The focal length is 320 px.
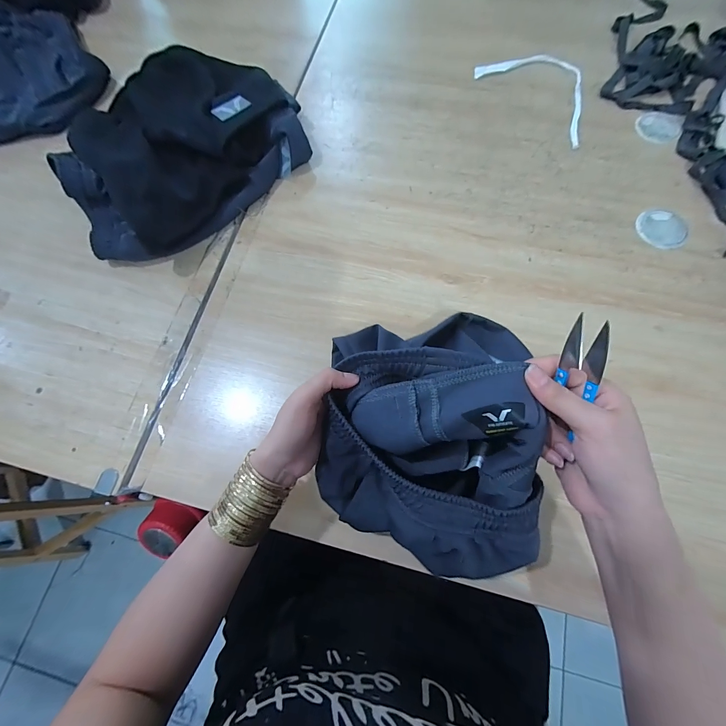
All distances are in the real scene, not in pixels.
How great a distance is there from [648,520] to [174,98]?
0.72 meters

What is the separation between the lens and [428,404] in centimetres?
25.1

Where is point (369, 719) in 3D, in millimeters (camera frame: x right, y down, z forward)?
(4, 204, 184)

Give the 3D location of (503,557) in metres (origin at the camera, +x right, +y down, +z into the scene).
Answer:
(0.123, 0.171, 0.281)

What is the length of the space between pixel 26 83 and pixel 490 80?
2.666ft

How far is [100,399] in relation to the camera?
403mm

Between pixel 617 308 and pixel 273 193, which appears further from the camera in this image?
pixel 273 193

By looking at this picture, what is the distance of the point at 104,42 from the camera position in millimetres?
624

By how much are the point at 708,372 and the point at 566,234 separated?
0.798 feet

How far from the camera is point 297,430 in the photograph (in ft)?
0.88

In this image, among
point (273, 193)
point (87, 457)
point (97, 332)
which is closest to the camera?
point (87, 457)

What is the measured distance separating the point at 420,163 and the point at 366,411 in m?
0.43

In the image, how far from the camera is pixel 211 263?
465 mm

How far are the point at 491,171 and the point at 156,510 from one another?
2.470ft

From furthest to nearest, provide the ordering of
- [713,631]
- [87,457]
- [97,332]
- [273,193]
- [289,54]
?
[289,54] → [273,193] → [97,332] → [87,457] → [713,631]

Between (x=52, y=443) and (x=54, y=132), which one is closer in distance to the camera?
(x=52, y=443)

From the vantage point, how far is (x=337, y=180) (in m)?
0.51

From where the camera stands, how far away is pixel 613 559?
22.0 cm

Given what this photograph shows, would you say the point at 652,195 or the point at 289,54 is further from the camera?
the point at 289,54

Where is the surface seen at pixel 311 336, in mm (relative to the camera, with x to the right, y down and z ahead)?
(-68, -35, 423)

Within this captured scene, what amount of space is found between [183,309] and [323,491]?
315mm

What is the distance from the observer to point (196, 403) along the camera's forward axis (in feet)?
1.32

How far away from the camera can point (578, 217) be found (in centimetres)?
46.5
